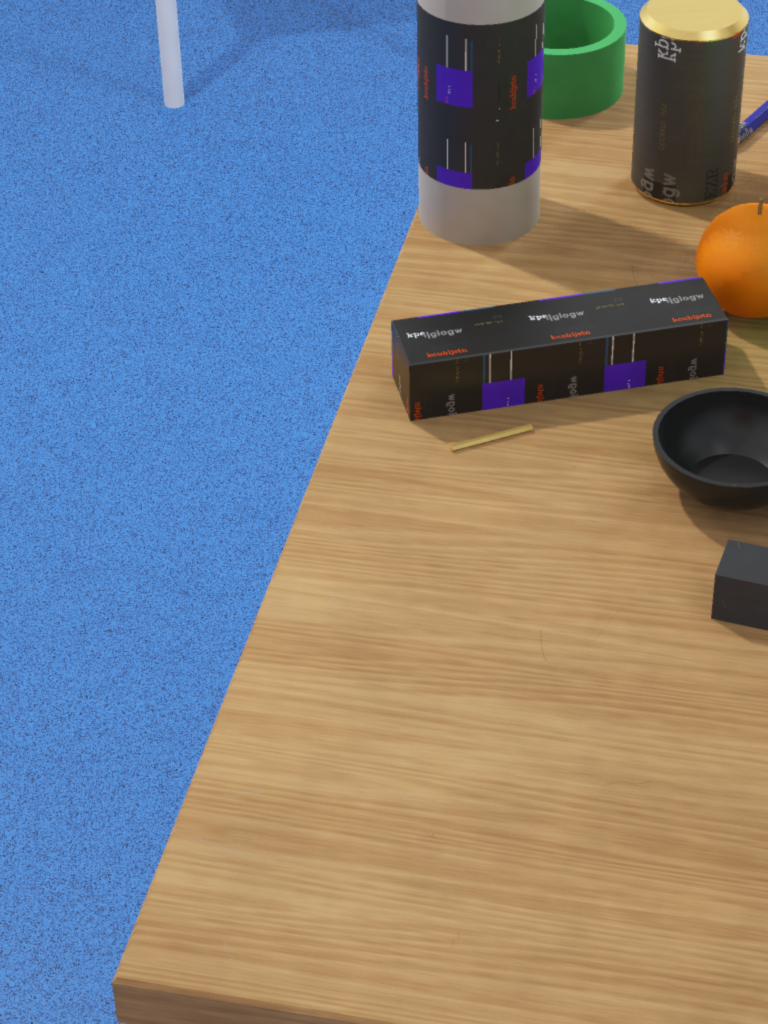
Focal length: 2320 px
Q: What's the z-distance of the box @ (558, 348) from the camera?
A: 4.2 feet
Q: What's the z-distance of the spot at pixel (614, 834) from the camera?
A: 3.4 feet
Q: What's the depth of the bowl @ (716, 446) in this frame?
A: 4.1 feet
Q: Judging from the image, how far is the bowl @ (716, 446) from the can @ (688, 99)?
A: 0.9 feet
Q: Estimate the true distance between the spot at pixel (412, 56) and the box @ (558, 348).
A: 7.0 feet
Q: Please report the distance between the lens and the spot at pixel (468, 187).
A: 4.6 feet
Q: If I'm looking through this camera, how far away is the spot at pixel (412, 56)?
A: 10.9 feet
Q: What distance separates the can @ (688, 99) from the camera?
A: 4.6 feet
